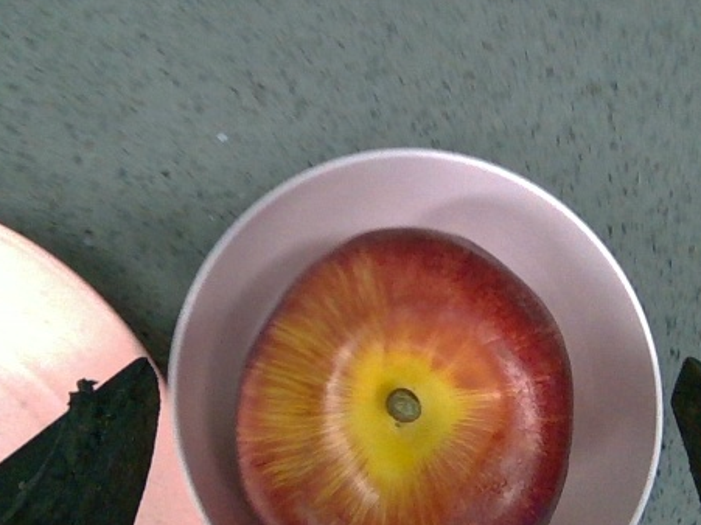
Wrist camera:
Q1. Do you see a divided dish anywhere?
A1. no

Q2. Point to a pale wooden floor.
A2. not in view

Q3. Does this frame include the apple?
A3. yes

